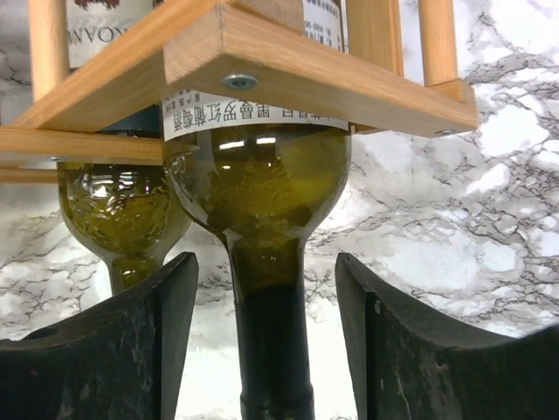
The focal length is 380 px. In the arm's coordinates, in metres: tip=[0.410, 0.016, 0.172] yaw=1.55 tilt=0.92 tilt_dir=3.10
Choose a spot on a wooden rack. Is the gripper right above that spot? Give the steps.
Wooden rack: pixel (203, 39)
Where the gripper would land: (268, 260)
Error right in the picture ≈ -0.010 m
Error up in the picture ≈ 0.045 m
Picture right, in the arm's axes = (cos(yaw), sin(yaw)) = (cos(1.55), sin(1.55)) = (0.021, 1.000)
Picture up, in the arm's axes = (-sin(yaw), cos(yaw)) = (-1.000, 0.021)
Move = error right × picture right + error up × picture up = -0.010 × (0.021, 1.000) + 0.045 × (-1.000, 0.021) = (-0.045, -0.009) m
New position = tip + move = (0.410, 0.016) + (-0.045, -0.009) = (0.365, 0.007) m
Length of the move = √((-0.045)² + (-0.009)²) = 0.046 m
Lined up (within 0.02 m)? 0.046 ≥ 0.02, so no
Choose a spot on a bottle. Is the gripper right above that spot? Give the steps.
Bottle: pixel (259, 172)
Where the gripper would land: (268, 260)
Error right in the picture ≈ -0.003 m
Error up in the picture ≈ 0.031 m
Picture right, in the arm's axes = (cos(yaw), sin(yaw)) = (cos(1.55), sin(1.55)) = (0.021, 1.000)
Picture up, in the arm's axes = (-sin(yaw), cos(yaw)) = (-1.000, 0.021)
Move = error right × picture right + error up × picture up = -0.003 × (0.021, 1.000) + 0.031 × (-1.000, 0.021) = (-0.031, -0.002) m
New position = tip + move = (0.410, 0.016) + (-0.031, -0.002) = (0.379, 0.014) m
Length of the move = √((-0.031)² + (-0.002)²) = 0.031 m
Lined up (within 0.02 m)? 0.031 ≥ 0.02, so no
